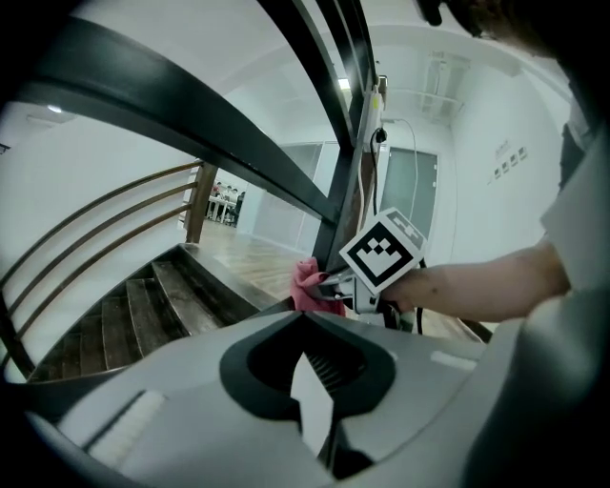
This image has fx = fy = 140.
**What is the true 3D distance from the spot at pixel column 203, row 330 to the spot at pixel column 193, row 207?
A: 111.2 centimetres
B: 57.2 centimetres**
A

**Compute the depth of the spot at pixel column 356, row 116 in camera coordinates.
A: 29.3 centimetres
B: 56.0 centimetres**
A

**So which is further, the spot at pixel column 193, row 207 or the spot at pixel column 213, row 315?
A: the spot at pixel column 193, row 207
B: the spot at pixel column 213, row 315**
A

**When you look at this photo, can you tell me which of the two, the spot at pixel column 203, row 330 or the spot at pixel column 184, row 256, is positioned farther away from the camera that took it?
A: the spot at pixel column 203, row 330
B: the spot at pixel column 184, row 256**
B

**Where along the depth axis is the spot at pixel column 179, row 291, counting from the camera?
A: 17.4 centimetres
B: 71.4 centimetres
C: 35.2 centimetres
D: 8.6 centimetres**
B

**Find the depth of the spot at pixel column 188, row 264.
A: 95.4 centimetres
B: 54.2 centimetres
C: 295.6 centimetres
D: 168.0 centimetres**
A

